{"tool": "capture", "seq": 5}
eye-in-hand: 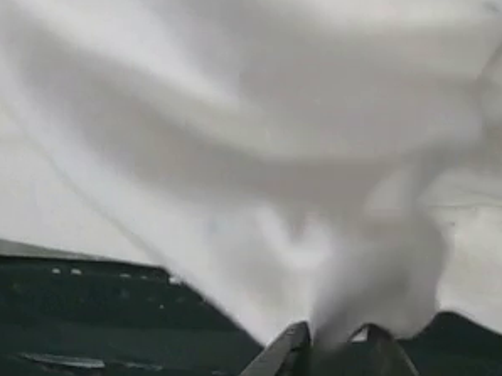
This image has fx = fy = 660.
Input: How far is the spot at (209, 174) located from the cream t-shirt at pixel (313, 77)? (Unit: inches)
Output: Approximately 1.7 inches.
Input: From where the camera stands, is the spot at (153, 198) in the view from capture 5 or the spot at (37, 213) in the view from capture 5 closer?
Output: The spot at (153, 198) in the view from capture 5.
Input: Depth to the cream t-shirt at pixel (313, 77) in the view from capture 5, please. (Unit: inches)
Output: Approximately 8.1 inches.
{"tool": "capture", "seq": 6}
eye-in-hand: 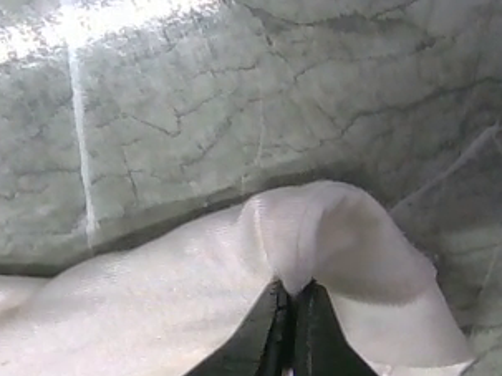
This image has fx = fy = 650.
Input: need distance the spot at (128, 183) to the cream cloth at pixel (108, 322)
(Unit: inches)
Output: Approximately 1.6 inches.
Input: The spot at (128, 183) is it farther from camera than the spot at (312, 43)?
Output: Yes.
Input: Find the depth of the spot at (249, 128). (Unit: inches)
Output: Approximately 5.3 inches.
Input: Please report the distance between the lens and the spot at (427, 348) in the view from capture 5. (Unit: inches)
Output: Approximately 11.1 inches.
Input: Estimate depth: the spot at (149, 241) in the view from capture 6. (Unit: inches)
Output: Approximately 6.3 inches.
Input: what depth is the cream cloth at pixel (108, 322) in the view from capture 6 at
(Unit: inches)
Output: Approximately 6.6 inches.
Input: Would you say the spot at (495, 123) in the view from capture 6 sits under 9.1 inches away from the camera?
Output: Yes.
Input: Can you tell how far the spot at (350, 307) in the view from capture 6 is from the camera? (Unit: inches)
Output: Approximately 6.1 inches.
